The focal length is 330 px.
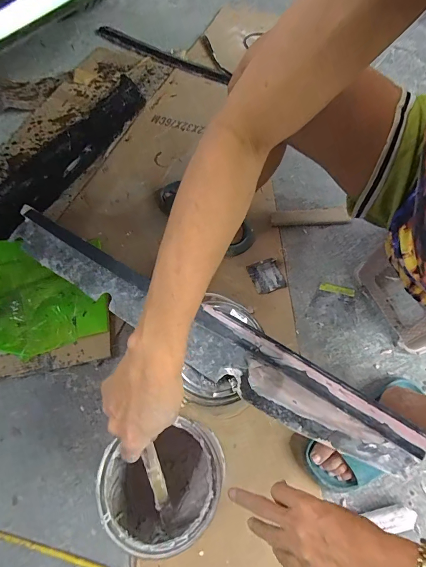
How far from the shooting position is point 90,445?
0.65m

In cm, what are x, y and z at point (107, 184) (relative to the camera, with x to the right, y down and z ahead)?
(-29.0, -27.3, 91.6)

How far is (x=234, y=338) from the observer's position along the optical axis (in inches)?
18.69

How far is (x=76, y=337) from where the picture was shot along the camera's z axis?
0.72 meters

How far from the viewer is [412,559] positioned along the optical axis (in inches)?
10.92

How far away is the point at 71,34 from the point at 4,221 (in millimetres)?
845

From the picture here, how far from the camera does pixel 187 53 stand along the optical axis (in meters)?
1.15

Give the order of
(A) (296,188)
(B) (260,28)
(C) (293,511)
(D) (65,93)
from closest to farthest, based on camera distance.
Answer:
(C) (293,511)
(A) (296,188)
(D) (65,93)
(B) (260,28)

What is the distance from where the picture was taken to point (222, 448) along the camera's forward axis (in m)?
0.61

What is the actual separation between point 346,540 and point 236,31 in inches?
58.56

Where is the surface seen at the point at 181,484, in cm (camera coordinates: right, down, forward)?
(-5.5, 36.1, 60.2)

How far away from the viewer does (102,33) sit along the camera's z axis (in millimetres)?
1222

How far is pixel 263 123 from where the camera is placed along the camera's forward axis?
0.921 feet

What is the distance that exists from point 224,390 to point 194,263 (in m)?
0.25

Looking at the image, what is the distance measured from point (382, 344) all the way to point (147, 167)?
751 millimetres

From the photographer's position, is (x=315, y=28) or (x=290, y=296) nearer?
(x=315, y=28)

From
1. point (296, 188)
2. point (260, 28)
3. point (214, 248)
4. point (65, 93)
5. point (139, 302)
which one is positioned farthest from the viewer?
point (260, 28)

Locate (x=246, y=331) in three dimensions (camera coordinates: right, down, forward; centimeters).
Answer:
(4.8, 6.7, 47.1)

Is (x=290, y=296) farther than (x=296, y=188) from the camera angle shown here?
No

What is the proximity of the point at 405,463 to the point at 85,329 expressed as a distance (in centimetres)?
61.5

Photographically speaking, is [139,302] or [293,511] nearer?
[293,511]

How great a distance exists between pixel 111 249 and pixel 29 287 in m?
0.20

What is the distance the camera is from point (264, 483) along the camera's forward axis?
589mm
